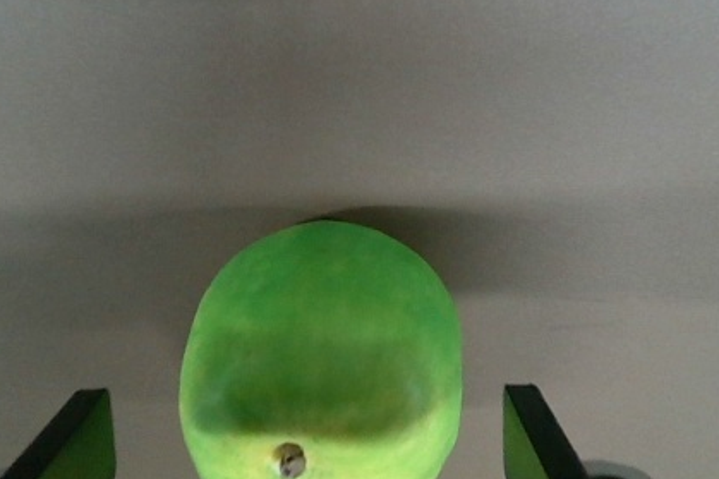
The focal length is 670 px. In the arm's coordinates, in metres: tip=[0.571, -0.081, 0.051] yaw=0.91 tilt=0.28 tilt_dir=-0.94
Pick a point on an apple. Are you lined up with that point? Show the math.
Apple: pixel (323, 375)
Going straight down, the gripper lands at: (308, 399)
Gap right in the image ≈ 0.005 m
Gap up in the image ≈ 0.011 m
Image right, in the arm's axes = (cos(yaw), sin(yaw)) = (cos(0.91), sin(0.91)) = (0.614, 0.790)
Image up, in the arm's axes = (-sin(yaw), cos(yaw)) = (-0.790, 0.614)
Move = gap right × image right + gap up × image up = 0.005 × (0.614, 0.790) + 0.011 × (-0.790, 0.614) = (-0.006, 0.011) m
New position = tip + move = (0.571, -0.081) + (-0.006, 0.011) = (0.565, -0.070) m
Length of the move = √((-0.006)² + 0.011²) = 0.013 m
Lined up (within 0.02 m)? 0.013 < 0.02, so yes
